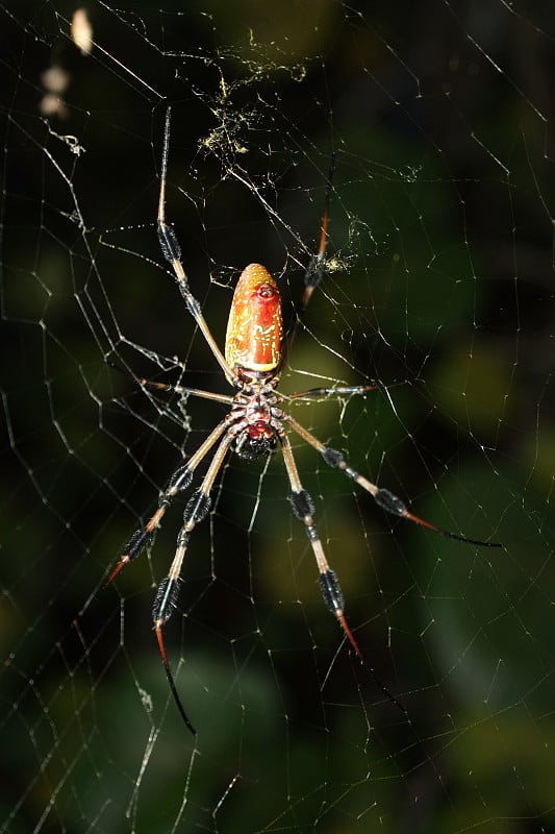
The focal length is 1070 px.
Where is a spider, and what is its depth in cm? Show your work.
Location: (251, 425)
Edges: (168, 107), (194, 733)
Apparent size = sqrt((194 - 168)^2 + (733 - 107)^2) = 627 px
Real size ≈ 9.8 cm
Depth = focal length * real size / apparent size = 1070 * 9.8 / 627 = 16.7 cm
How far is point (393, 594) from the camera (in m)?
0.176
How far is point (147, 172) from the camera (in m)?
0.189
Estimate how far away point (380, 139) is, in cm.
17.7
